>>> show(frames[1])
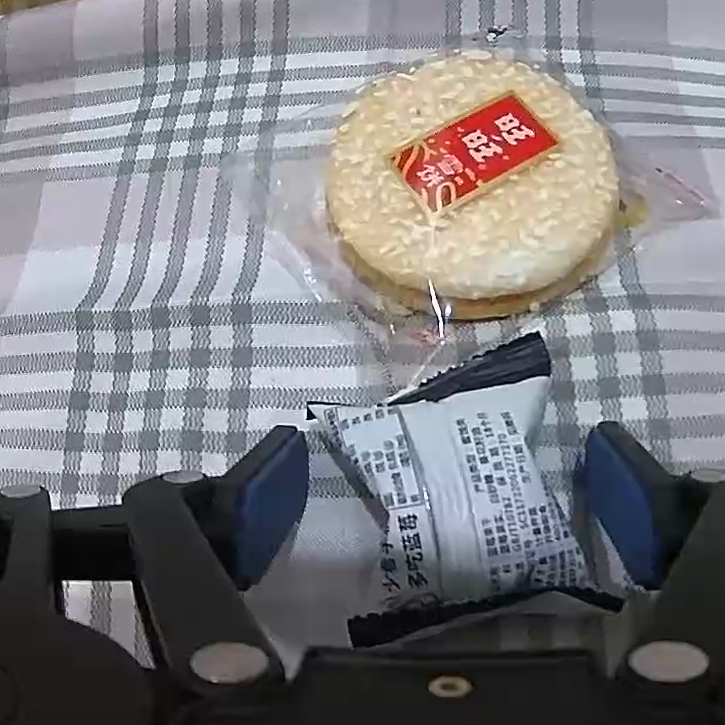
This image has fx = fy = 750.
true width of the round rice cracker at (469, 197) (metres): 0.07
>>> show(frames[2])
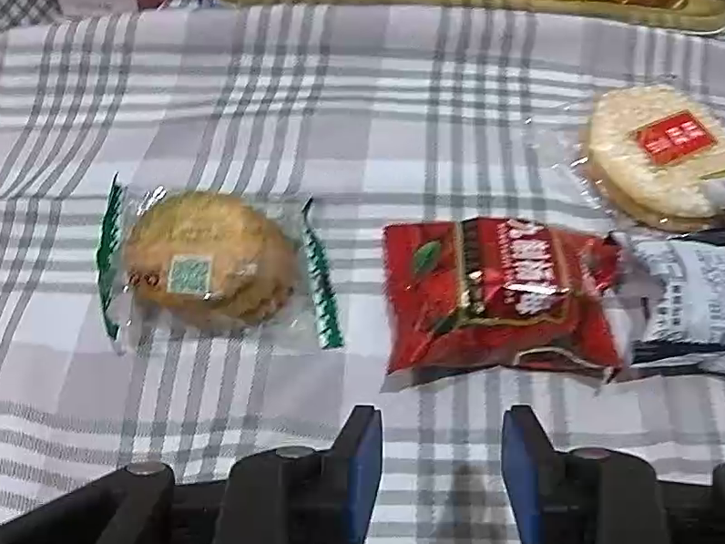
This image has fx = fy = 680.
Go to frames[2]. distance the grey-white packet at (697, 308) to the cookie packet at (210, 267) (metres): 0.16
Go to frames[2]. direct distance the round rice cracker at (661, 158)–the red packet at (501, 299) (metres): 0.11
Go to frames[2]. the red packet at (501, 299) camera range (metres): 0.21
